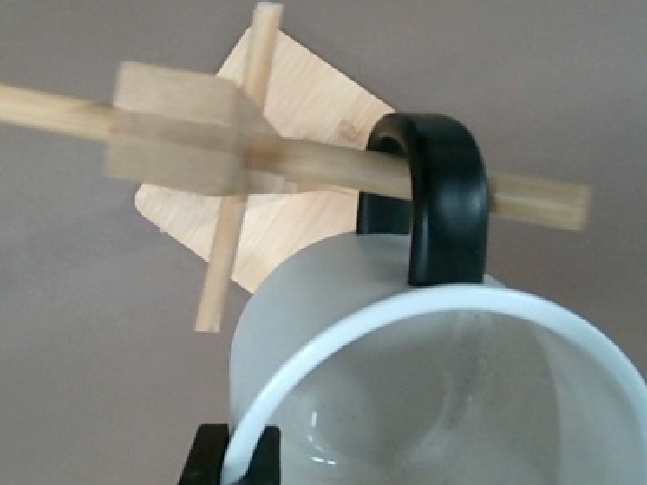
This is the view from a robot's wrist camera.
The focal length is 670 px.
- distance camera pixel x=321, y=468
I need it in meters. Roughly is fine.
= 0.22
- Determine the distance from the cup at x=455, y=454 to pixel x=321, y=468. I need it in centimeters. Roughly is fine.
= 4
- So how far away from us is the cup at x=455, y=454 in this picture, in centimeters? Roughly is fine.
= 22
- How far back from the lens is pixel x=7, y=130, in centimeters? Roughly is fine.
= 48
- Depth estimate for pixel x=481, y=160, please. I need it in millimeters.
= 142
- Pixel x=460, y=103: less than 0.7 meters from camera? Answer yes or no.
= Yes
